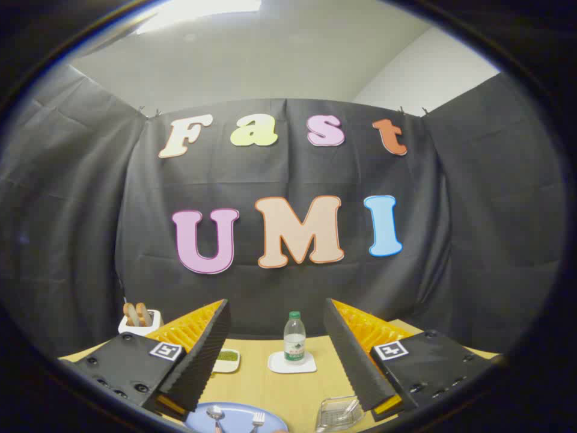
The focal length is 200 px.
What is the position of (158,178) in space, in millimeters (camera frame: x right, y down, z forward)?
(-635, -220, 800)

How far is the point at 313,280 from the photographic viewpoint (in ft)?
2.364

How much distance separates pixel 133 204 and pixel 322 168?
938mm

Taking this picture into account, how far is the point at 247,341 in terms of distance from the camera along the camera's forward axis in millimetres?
598

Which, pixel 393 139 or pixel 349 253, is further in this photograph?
pixel 393 139

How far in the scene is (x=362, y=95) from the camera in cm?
173.7

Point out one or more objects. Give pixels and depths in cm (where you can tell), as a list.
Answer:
- blue plate [235,420]
- white coaster [291,363]: 41.1 cm

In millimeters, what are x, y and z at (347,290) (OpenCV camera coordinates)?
(238, 339, 715)

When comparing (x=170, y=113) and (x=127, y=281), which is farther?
(x=170, y=113)

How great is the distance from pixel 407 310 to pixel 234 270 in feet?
2.654

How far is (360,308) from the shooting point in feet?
2.276

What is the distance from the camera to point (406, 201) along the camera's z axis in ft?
2.711

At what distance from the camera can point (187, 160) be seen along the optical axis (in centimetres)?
83.3

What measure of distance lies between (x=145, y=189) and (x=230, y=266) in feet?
2.007

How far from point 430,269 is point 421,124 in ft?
3.341

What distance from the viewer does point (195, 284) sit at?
2.261 feet

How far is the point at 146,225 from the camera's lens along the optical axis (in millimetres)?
734
